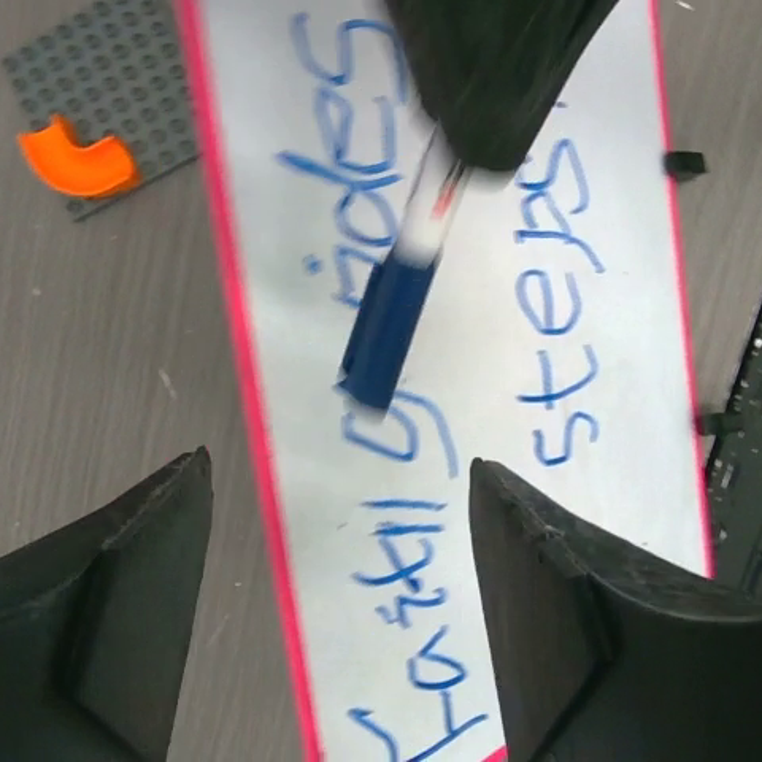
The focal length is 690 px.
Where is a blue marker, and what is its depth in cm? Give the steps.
Position in the image: (402, 277)
Edge pixels: (382, 263), (431, 280)
Size in pixels = sqrt((431 - 382)^2 + (280 - 263)^2) = 52 px
Physical size ≈ 1.1 cm
Distance = focal length * physical size / size in pixels = 690 * 1.1 / 52 = 14.6 cm
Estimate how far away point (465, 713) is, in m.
0.306
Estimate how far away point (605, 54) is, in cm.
37.0
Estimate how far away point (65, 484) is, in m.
0.534
